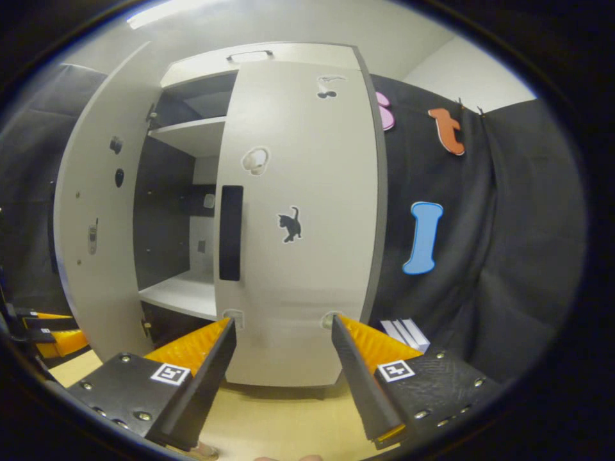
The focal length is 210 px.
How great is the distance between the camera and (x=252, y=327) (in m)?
0.31

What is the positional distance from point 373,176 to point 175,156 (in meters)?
0.53

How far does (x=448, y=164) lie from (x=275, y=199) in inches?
31.01

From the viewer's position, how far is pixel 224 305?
0.30 metres

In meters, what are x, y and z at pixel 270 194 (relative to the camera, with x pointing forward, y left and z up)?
(0.295, 0.054, 0.061)

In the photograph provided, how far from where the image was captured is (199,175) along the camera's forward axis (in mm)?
586

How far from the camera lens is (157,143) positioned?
37.6 cm

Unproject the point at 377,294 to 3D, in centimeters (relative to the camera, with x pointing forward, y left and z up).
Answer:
(79.6, -30.2, -30.4)

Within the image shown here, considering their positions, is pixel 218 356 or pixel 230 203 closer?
pixel 218 356

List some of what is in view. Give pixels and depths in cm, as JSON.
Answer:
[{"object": "white shelf", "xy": [178, 294], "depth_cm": 38.5}]

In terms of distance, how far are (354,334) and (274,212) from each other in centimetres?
22.5

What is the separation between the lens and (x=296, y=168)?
0.30 m

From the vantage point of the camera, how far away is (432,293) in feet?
2.50

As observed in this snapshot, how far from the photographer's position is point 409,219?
0.73 m

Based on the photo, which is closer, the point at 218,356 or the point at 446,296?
the point at 218,356

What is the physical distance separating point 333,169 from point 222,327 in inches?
10.90

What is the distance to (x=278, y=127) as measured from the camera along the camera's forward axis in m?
0.29

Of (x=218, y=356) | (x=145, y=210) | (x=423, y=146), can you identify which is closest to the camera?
(x=218, y=356)
